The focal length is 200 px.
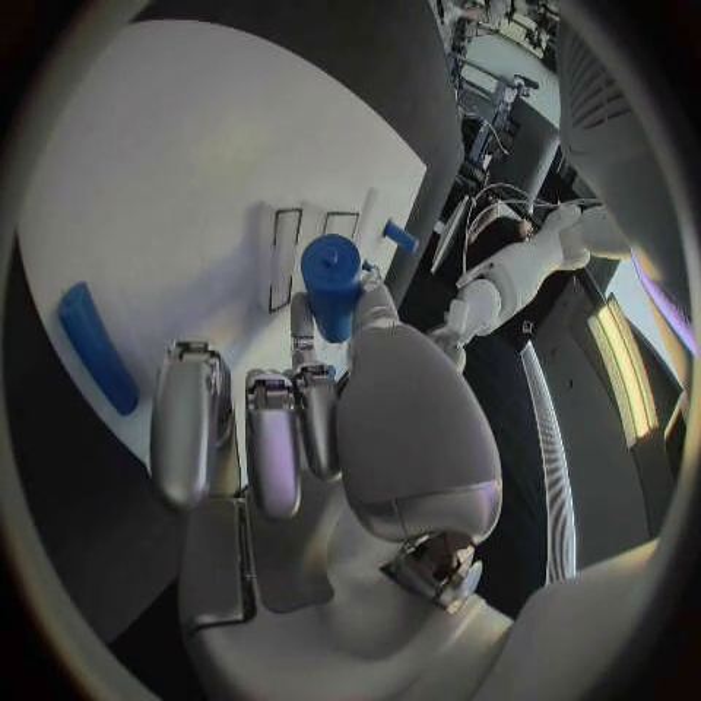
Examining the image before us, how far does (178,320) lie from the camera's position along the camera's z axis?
7.9 cm

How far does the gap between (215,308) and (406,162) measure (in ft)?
0.754

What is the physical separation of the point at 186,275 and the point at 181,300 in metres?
0.011

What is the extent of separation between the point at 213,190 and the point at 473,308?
1.288ft

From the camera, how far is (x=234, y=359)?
13.1 cm

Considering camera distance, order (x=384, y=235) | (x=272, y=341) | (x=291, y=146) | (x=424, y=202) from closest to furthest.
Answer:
(x=291, y=146)
(x=272, y=341)
(x=384, y=235)
(x=424, y=202)

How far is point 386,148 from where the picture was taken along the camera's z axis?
141 millimetres

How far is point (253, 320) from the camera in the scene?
0.129m

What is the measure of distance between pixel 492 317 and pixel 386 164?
289mm

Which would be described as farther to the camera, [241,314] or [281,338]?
[281,338]

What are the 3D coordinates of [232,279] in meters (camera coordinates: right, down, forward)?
(-0.064, -0.032, 0.098)

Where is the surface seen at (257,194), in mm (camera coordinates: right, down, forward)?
(-45, -64, 83)

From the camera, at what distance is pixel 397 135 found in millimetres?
142

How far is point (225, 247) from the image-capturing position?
8.4 cm

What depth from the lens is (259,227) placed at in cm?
9.5

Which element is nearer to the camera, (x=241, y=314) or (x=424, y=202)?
(x=241, y=314)

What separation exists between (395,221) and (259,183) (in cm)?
21.1

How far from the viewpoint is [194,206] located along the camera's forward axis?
60 mm

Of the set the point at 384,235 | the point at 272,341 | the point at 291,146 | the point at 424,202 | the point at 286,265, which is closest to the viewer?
the point at 291,146

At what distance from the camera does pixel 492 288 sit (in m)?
0.296

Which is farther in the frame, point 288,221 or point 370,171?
point 370,171

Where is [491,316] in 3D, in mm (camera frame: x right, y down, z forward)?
(266, -50, 300)
